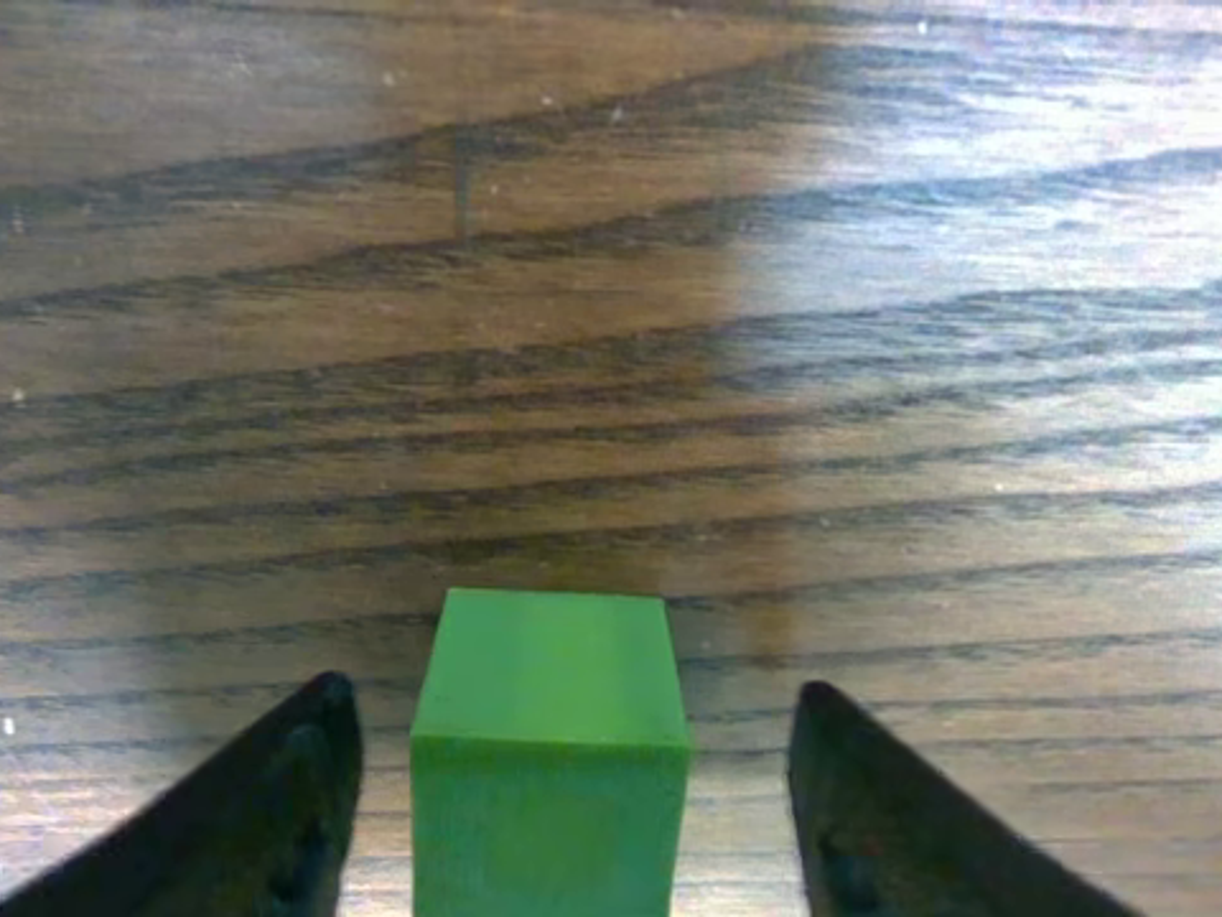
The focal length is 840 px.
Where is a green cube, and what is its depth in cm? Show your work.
Location: (553, 742)
Edges: (413, 752), (688, 752)
Size in pixels = 688 - 413 = 275 px
Physical size ≈ 2.5 cm
Depth = focal length × physical size / size in pixels = 840 × 2.5 / 275 = 7.6 cm
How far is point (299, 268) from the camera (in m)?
0.086
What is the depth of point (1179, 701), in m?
0.106
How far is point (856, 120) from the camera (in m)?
0.081
